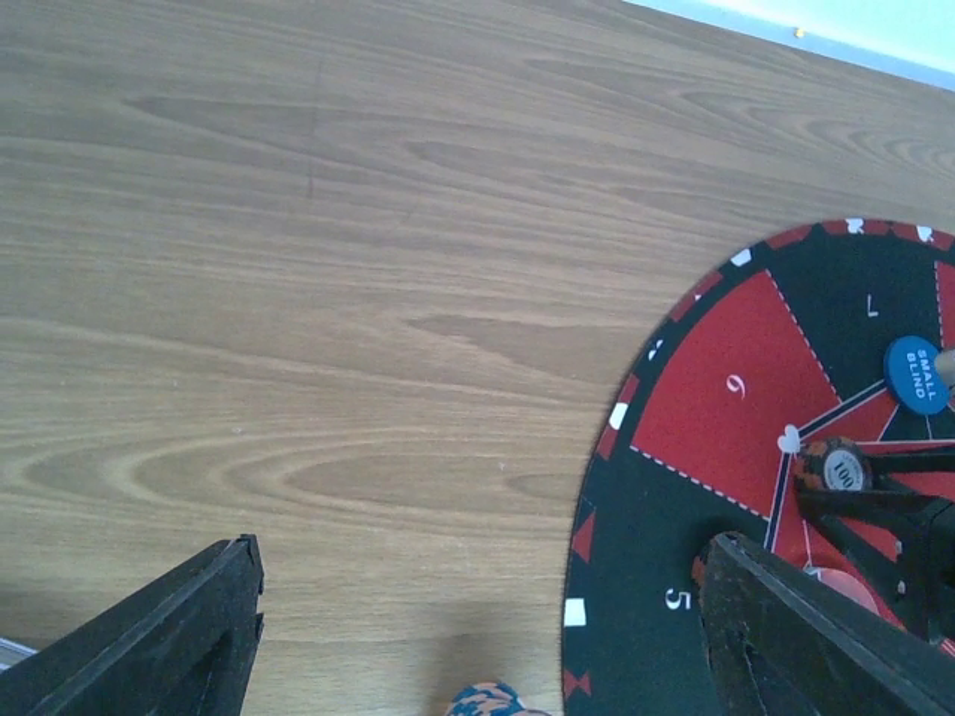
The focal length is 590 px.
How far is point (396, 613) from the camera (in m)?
0.246
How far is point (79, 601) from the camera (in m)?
0.216
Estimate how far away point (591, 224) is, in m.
0.314
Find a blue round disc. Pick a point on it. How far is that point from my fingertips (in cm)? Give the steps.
Where the fingertips would meet: at (479, 574), depth ≈ 9.5 cm
Blue round disc: at (916, 387), depth ≈ 34.7 cm
Forward = object depth − fingertip depth = 34.7 − 9.5 = 25.2 cm
Right of the fingertips ≈ 26.4 cm
Down from the fingertips ≈ -2.0 cm
Straight-line distance = √(forward² + right² + down²) = √(25.2² + 26.4² + (-2.0)²) = 36.6 cm
